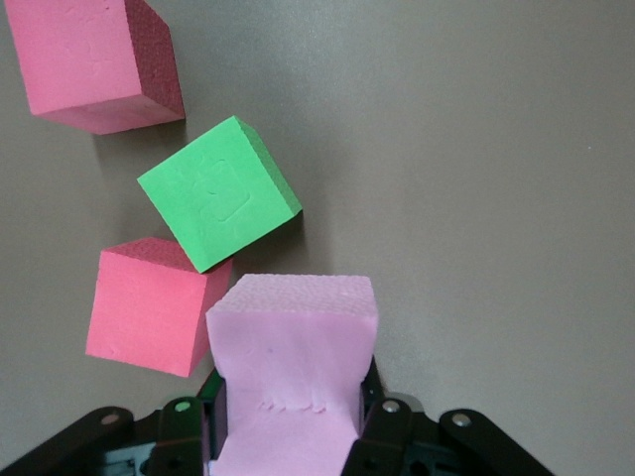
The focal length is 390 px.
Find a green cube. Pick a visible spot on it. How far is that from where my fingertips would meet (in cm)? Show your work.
Where the fingertips would meet: at (296, 387), depth: about 16.4 cm
Green cube: at (218, 193), depth: about 20.0 cm
Ahead = object depth - fingertip depth = 20.0 - 16.4 = 3.6 cm
Right of the fingertips: about -4.3 cm
Down from the fingertips: about -8.7 cm
Total distance = sqrt(ahead^2 + right^2 + down^2) = sqrt(3.6^2 + (-4.3)^2 + (-8.7)^2) = 10.4 cm
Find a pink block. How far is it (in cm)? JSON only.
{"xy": [293, 347], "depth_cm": 13.2}
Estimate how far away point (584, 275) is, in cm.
26.6
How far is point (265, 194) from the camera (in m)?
0.20
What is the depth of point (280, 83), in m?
0.25
